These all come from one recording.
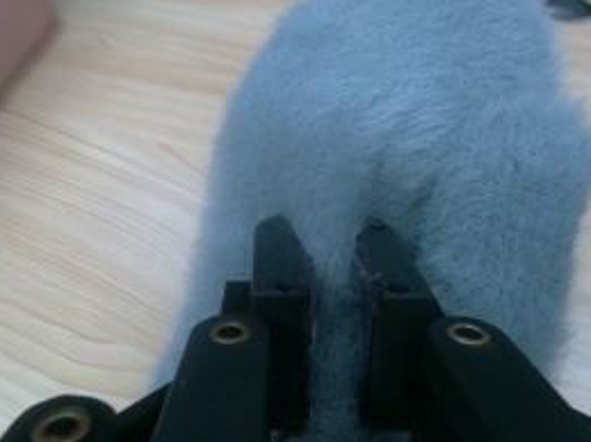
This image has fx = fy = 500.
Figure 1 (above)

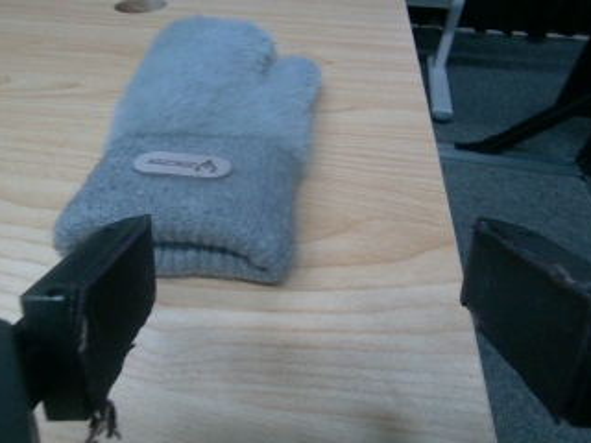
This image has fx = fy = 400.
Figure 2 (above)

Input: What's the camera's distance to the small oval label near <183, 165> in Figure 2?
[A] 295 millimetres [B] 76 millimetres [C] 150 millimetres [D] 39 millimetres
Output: C
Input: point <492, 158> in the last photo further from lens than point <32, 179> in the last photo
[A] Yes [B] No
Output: A
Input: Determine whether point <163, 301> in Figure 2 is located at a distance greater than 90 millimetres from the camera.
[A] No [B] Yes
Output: B
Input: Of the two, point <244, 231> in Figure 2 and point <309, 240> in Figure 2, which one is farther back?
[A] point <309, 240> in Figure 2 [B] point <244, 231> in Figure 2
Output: A
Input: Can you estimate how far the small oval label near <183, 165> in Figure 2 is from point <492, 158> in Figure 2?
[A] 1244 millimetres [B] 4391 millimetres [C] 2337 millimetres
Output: A
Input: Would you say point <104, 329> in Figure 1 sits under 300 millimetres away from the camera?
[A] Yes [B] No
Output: A
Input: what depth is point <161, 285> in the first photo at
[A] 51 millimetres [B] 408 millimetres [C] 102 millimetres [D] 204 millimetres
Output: D
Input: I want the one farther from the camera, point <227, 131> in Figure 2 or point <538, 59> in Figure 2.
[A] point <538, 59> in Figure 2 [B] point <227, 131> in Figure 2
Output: A
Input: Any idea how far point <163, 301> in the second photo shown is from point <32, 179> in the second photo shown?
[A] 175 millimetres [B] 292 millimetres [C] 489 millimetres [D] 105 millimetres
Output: D
